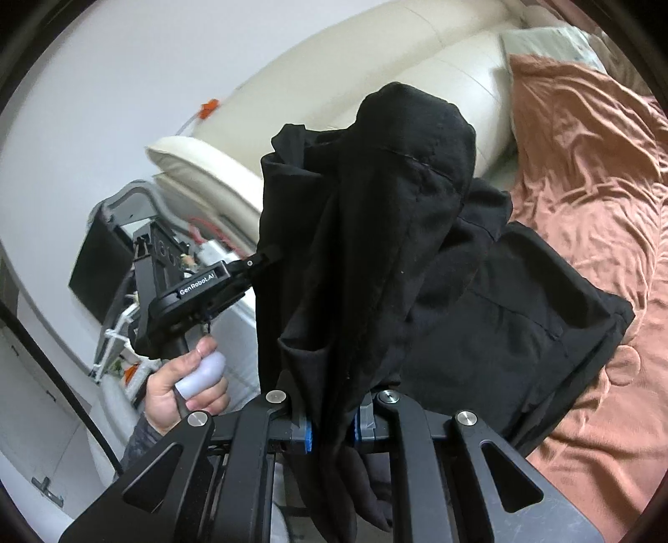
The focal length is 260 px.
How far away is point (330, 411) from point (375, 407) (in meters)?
0.015

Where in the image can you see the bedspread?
(593, 166)

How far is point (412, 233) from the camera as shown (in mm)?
71

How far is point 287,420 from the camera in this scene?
0.073m

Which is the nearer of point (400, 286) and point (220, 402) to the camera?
point (400, 286)

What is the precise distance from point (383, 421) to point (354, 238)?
0.058 metres

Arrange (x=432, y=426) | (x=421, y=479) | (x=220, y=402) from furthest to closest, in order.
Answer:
(x=220, y=402) > (x=432, y=426) > (x=421, y=479)

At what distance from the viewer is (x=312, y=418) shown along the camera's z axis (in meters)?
0.076

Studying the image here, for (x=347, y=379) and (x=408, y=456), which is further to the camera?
(x=347, y=379)

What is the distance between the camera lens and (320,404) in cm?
7.7

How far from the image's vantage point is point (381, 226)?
72mm

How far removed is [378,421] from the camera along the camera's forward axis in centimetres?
7.3

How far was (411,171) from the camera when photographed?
0.067m

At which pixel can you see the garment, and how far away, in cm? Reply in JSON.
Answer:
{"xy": [375, 233], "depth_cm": 7.3}

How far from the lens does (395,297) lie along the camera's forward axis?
0.074m

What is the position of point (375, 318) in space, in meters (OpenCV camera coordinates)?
(0.013, 0.010, 0.075)

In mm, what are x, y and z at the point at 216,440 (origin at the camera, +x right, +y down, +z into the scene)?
(-34, 45, 61)

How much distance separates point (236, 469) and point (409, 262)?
0.072 meters
